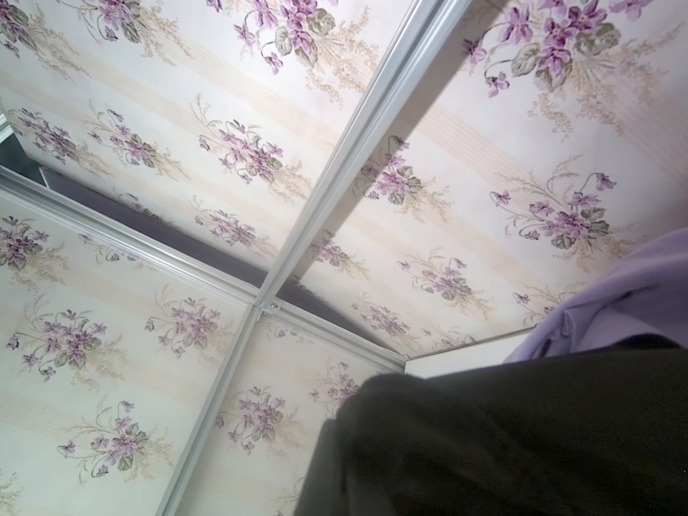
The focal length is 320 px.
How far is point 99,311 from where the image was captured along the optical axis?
0.63 m

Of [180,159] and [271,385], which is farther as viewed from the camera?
[271,385]

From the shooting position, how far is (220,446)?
63.8 cm

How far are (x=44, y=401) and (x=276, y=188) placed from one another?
53.2 centimetres

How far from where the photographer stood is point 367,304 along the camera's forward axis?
0.73 metres

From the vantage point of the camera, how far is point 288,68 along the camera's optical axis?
14.00 inches

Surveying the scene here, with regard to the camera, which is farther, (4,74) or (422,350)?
(422,350)

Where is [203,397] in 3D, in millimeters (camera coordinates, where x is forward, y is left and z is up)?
(655, 284, -263)

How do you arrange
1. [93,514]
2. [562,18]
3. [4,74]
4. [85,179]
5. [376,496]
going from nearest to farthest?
[376,496]
[562,18]
[4,74]
[93,514]
[85,179]

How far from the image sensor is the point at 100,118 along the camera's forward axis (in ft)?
1.70

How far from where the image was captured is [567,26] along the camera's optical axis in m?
0.25

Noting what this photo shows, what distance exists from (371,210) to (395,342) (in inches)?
15.71

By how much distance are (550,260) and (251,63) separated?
17.28 inches

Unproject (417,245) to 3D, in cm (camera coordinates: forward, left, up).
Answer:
(51.9, -11.8, 1.9)

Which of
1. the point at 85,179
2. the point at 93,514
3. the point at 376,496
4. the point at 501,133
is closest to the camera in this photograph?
the point at 376,496

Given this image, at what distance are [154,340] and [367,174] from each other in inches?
21.11

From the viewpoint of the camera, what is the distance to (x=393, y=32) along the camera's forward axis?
292 millimetres

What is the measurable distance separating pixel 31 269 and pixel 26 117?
26.0cm

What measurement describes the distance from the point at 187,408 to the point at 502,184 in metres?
0.66

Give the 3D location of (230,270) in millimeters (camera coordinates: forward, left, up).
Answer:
(775, 272, -28)

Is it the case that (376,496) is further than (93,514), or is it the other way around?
(93,514)

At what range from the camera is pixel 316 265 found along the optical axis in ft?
2.26

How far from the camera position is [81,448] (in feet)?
1.82
